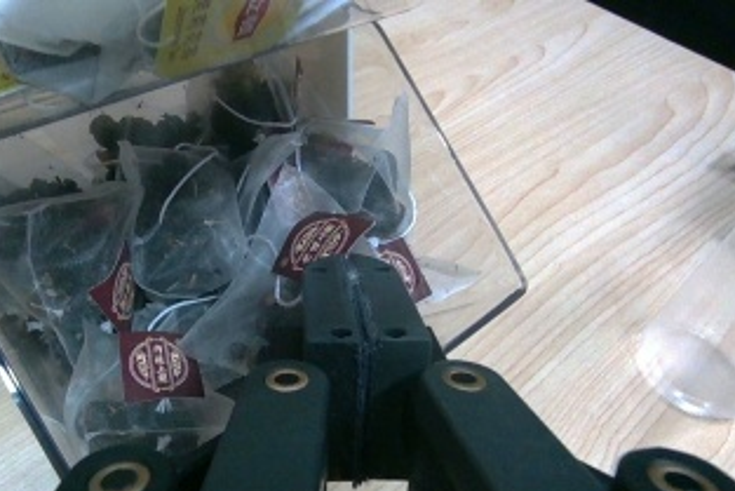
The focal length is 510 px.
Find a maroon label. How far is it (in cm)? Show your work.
Location: (160, 374)
Opposite edges: (123, 368), (194, 361)
Apparent size = √((194 - 123)² + (368 - 361)²) = 71 px
Real size ≈ 1.8 cm
Depth = focal length × real size / apparent size = 510 × 1.8 / 71 = 12.9 cm
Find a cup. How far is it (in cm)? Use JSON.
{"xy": [717, 341], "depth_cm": 19.2}
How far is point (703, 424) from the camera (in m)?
0.211
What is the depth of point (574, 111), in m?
0.342
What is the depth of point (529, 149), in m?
0.313
